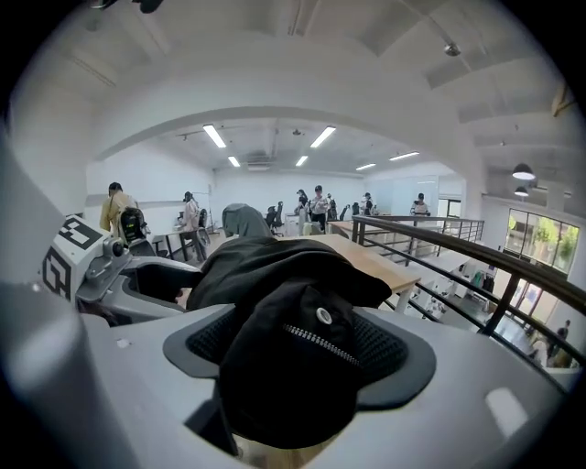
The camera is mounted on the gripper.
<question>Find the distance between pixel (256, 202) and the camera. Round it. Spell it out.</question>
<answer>Five hundred ninety-two centimetres</answer>
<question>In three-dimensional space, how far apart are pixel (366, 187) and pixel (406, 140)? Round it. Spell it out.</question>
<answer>Five hundred thirty-seven centimetres</answer>
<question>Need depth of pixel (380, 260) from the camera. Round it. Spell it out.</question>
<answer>One hundred one centimetres</answer>
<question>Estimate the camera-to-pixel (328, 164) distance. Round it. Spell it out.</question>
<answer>Five hundred eighty-two centimetres</answer>
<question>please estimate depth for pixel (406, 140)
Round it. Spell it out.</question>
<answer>One hundred forty-nine centimetres</answer>
